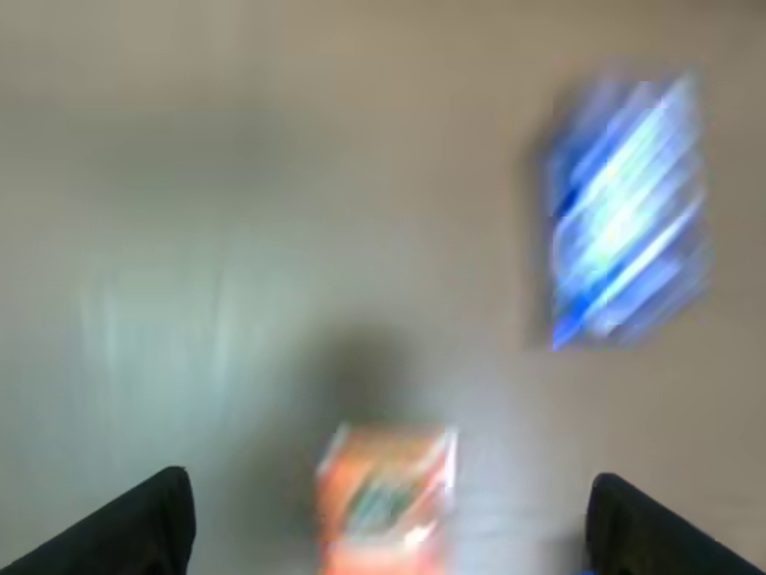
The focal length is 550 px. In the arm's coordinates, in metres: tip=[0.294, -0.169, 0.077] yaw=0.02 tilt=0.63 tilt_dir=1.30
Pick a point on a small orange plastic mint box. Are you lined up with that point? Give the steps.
Small orange plastic mint box: pixel (384, 474)
Where the gripper would land if lowered straight down: (342, 447)
Offset right in the picture ≈ 0.014 m
Offset up in the picture ≈ -0.009 m
Picture right, in the arm's axes = (cos(yaw), sin(yaw)) = (cos(0.02), sin(0.02)) = (1.000, 0.020)
Picture up, in the arm's axes = (-sin(yaw), cos(yaw)) = (-0.020, 1.000)
Move = offset right × picture right + offset up × picture up = 0.014 × (1.000, 0.020) + (-0.009) × (-0.020, 1.000) = (0.014, -0.009) m
New position = tip + move = (0.294, -0.169) + (0.014, -0.009) = (0.308, -0.178) m
Length of the move = √(0.014² + (-0.009)²) = 0.017 m
Lined up (within 0.02 m)? 0.017 < 0.02, so yes
